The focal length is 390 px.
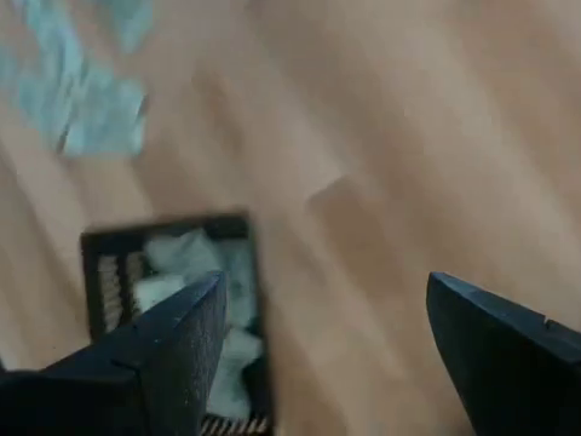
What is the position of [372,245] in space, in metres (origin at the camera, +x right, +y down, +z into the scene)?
(0.056, 0.018, 0.267)

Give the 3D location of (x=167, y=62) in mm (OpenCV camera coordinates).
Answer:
(-91, -116, 294)

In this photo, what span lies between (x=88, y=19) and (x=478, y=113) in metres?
0.29

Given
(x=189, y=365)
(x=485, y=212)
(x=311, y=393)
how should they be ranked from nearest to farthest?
(x=189, y=365) < (x=485, y=212) < (x=311, y=393)

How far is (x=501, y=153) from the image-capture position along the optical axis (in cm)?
24.8

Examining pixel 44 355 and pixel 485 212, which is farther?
pixel 44 355

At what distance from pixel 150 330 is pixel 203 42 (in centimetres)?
26.4

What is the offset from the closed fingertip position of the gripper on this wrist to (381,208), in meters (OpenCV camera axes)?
(0.049, -0.025, 0.156)

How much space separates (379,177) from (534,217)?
0.327 ft

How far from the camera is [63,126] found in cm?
31.2

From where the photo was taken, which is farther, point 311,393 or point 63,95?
point 63,95

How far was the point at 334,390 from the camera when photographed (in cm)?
27.6

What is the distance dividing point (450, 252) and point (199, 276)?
0.581ft

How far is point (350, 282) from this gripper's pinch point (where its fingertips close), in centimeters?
16.7

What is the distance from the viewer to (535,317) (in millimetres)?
76

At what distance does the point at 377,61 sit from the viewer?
26.2cm

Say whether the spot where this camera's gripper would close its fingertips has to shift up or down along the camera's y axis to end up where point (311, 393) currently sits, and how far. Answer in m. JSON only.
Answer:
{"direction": "down", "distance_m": 0.106}

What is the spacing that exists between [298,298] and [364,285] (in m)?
0.05

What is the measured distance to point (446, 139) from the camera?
0.835 ft

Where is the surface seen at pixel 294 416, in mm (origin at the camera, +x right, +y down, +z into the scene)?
(3, 142, 283)

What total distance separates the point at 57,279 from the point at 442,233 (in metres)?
0.30

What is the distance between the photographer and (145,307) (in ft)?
0.99

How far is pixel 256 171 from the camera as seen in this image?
0.927 feet

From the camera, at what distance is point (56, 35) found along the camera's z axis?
0.31 metres

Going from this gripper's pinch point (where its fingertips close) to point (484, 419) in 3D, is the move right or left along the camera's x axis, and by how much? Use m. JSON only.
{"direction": "right", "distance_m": 0.028}

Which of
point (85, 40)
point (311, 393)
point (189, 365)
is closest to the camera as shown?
point (189, 365)
